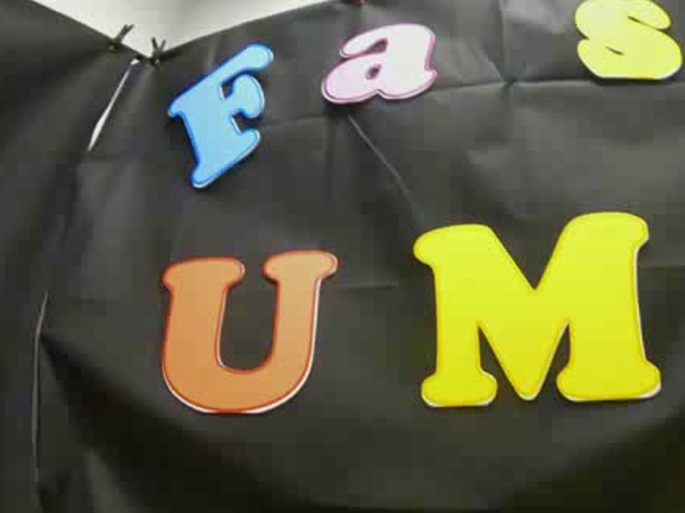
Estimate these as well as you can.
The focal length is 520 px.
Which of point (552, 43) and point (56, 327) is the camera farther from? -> Point (56, 327) is further away.
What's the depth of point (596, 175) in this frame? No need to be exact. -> Point (596, 175) sits about 27 inches away.
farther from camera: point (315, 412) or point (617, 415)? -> Point (315, 412), I'd say.
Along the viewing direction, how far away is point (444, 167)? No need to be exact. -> 31 inches or so.
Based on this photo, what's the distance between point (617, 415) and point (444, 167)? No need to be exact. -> Around 20 inches, point to point.
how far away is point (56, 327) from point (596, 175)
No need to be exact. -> About 40 inches apart.
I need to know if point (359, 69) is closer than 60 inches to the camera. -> yes
